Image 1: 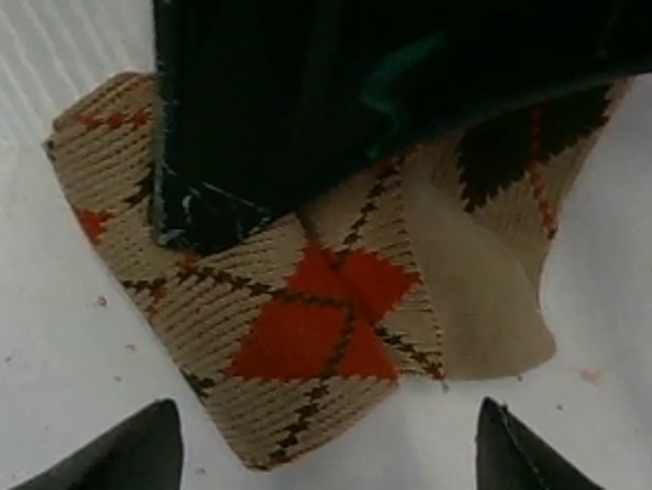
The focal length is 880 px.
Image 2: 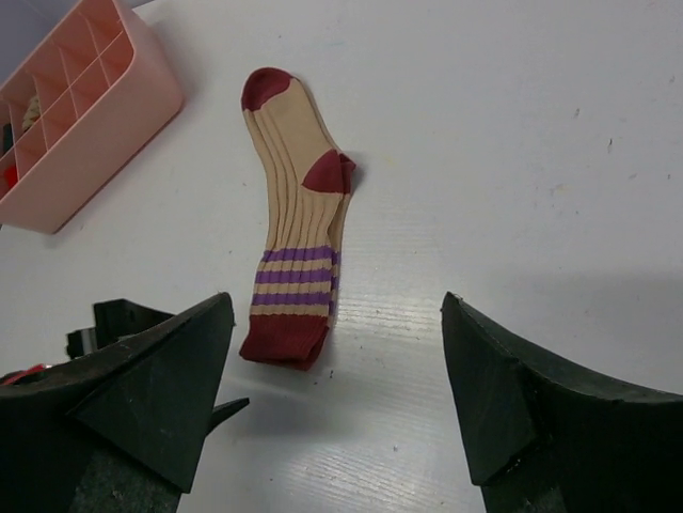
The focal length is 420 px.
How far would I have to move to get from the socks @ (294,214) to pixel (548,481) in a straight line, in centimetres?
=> 34.2 cm.
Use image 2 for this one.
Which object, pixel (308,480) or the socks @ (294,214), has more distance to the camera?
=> The socks @ (294,214).
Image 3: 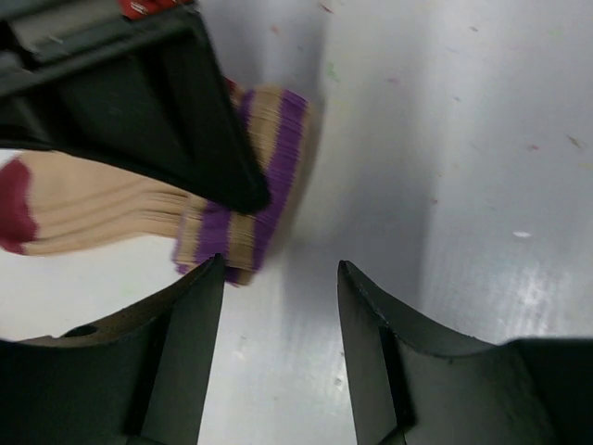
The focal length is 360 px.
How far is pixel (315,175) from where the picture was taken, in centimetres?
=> 17.9 cm.
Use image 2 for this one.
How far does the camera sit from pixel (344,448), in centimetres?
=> 31.7 cm.
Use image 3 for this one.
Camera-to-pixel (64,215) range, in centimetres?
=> 22.6 cm.
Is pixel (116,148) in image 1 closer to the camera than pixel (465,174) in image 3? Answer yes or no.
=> No.
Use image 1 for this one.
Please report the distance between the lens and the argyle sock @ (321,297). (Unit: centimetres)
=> 18.3 cm.
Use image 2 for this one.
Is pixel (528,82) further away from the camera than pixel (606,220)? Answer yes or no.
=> Yes.
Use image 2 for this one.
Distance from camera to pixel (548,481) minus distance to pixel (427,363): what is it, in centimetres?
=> -23.8 cm.
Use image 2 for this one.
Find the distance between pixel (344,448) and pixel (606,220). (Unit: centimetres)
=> 25.0 cm.
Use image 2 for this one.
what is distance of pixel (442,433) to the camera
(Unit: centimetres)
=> 29.0 cm.
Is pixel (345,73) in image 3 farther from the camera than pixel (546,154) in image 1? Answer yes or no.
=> No.
